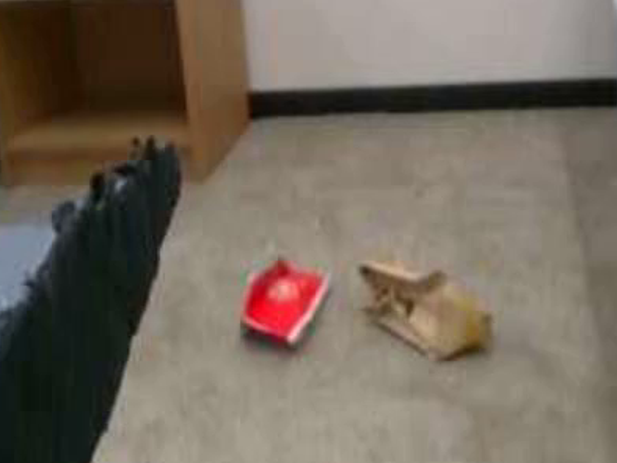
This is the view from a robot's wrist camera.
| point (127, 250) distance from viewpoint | 100mm |
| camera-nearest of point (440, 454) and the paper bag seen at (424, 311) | point (440, 454) |
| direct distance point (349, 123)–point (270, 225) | 432mm |
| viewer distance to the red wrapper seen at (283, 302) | 1011mm |
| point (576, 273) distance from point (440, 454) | 364mm |
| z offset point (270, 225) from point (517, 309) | 308mm |
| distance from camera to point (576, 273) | 1032mm |
